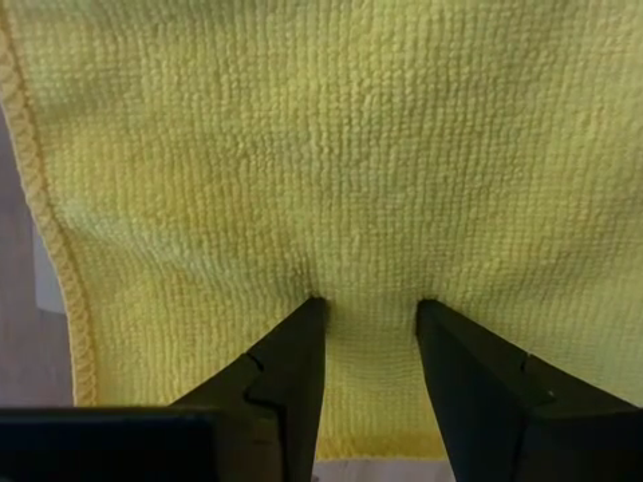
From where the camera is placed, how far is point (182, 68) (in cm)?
8.6

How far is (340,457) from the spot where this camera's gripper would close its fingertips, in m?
0.04

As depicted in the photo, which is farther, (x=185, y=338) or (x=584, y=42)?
(x=185, y=338)

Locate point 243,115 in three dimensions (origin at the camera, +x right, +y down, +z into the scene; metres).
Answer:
(-0.016, -0.025, 0.088)

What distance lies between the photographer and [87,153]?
9.4cm

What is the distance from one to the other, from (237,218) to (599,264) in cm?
8.2

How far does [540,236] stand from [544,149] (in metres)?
0.02

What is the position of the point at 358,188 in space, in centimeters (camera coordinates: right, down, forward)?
(0.8, -1.1, 9.3)

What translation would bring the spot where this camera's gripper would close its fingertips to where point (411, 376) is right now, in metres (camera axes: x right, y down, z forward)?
(0.009, 0.016, 0.005)

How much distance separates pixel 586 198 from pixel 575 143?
0.039 feet

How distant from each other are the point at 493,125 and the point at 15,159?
102 millimetres

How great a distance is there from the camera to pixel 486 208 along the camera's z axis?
9.3 centimetres

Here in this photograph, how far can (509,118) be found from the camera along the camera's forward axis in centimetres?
8.5

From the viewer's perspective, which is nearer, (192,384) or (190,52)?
(190,52)

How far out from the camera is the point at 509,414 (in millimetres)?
61

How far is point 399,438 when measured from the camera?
4.73 inches

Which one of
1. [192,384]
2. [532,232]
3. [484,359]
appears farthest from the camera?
[192,384]

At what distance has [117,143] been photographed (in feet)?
0.31

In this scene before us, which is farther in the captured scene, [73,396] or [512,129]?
[73,396]

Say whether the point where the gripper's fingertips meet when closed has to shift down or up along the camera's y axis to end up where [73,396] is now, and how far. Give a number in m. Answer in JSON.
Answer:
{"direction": "down", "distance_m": 0.024}

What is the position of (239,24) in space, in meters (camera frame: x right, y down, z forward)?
(-0.015, -0.041, 0.083)

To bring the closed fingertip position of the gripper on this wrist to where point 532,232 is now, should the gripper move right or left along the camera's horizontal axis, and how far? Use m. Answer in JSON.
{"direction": "right", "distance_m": 0.031}

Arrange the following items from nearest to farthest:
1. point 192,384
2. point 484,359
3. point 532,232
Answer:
1. point 484,359
2. point 532,232
3. point 192,384

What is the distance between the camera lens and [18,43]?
0.09 meters

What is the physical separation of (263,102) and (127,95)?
0.03 meters

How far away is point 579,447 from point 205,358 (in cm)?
8.9

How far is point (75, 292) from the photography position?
0.11m
